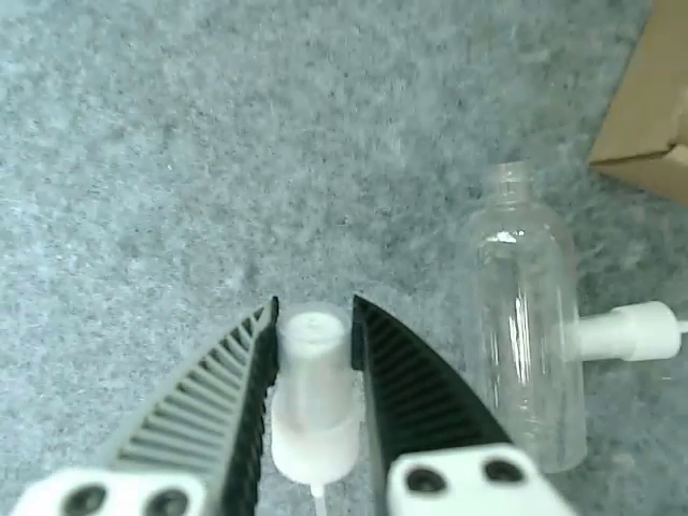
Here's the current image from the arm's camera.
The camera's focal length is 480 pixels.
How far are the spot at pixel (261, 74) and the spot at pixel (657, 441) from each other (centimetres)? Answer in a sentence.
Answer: The distance is about 22.6 centimeters.
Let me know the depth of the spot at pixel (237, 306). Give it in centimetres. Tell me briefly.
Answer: About 20.7 centimeters.
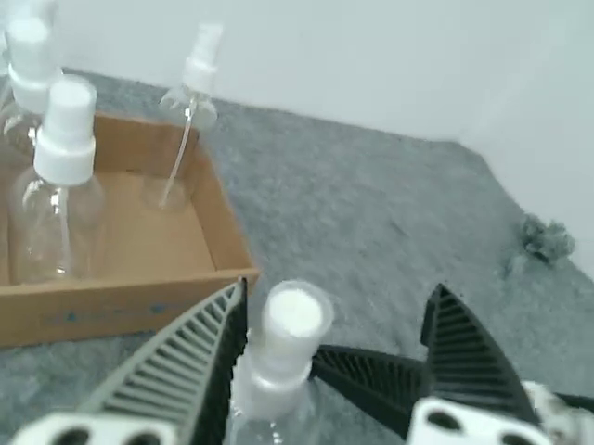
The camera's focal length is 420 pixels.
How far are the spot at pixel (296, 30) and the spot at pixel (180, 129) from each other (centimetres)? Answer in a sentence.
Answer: The distance is about 22.9 centimeters.
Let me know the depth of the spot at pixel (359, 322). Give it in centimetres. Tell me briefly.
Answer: About 37.0 centimeters.
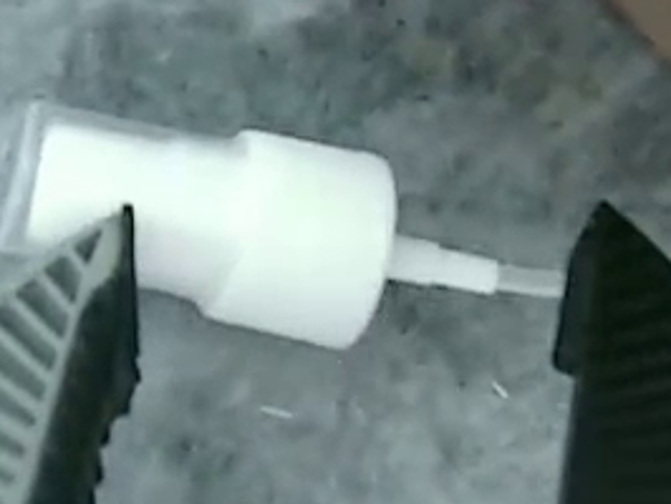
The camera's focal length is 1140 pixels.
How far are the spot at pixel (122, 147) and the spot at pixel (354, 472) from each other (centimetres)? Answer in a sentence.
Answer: The distance is about 6.1 centimeters.
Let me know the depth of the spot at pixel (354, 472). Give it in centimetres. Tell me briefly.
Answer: About 15.6 centimeters.
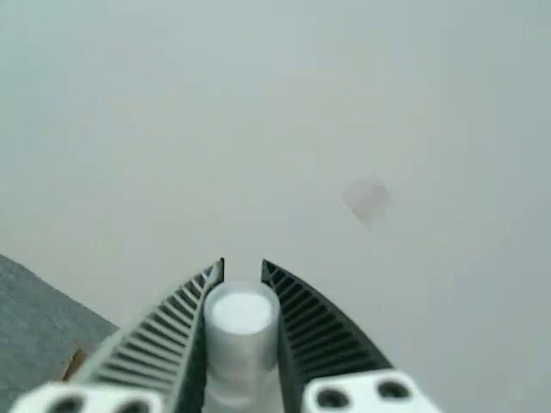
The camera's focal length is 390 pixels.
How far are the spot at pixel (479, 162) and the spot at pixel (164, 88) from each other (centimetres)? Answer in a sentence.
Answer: The distance is about 45.0 centimeters.
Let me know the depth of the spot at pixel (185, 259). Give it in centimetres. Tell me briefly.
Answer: About 55.4 centimeters.
